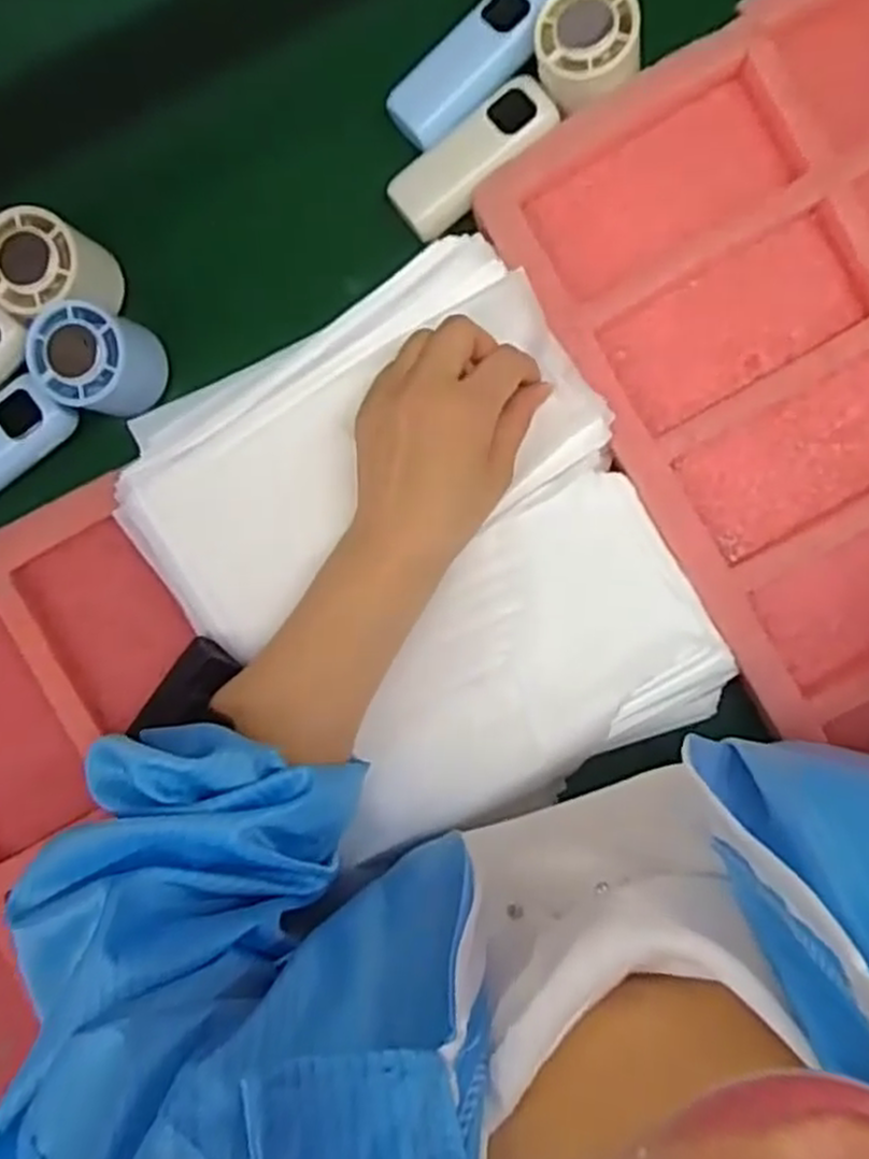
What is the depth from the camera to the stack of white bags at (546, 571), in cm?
43.3
